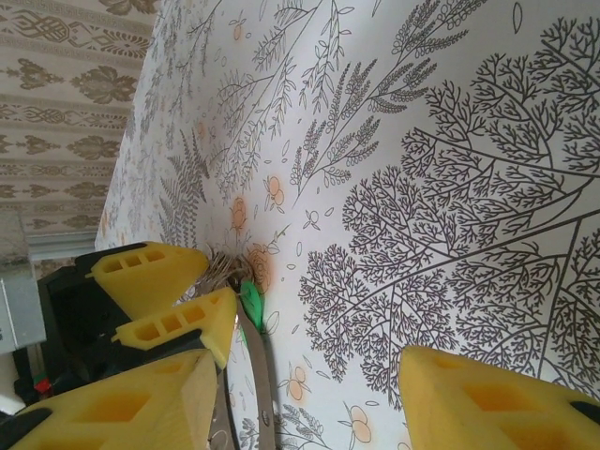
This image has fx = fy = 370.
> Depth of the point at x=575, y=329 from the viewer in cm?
8.9cm
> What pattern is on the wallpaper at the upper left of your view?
Brown ornate motifs in striped bands
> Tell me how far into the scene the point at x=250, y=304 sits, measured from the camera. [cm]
21.6cm
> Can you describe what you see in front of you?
I see yellow gripper fingers over a white surface printed with plants, with another yellow-fingered gripper at the left near a small bright green item, and patterned wallpaper in the background.
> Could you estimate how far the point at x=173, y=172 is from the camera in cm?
32.6cm
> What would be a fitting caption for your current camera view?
Yellow robot grippers work over a plant-patterned white surface.
